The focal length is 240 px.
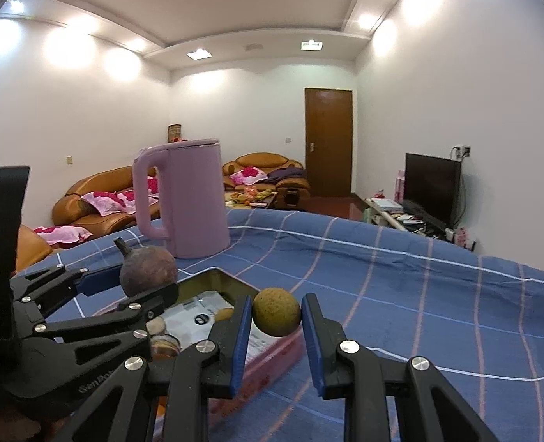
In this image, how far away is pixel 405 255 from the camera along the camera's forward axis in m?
0.32

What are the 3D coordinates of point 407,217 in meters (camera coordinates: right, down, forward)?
(1.067, -0.045, 1.677)

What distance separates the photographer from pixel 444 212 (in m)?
1.28

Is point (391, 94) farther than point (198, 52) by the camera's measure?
No

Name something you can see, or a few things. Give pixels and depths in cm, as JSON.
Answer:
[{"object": "small tan longan", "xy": [276, 312], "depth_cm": 10.9}]

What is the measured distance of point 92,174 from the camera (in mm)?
2358

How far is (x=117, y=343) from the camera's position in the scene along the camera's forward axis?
0.281ft

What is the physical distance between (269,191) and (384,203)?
1158 millimetres

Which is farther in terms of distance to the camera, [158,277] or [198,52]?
[198,52]

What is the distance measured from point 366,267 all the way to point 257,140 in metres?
4.14

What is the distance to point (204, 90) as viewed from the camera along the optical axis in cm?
396.7

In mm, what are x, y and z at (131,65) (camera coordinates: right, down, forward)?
(-2229, -2551, 2743)

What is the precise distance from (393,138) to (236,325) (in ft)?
9.58

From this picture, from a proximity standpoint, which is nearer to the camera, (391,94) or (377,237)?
(377,237)

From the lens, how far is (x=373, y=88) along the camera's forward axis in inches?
114.09

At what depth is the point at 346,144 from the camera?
4.10 m

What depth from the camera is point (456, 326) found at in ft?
0.69

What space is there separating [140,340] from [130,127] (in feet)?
12.91
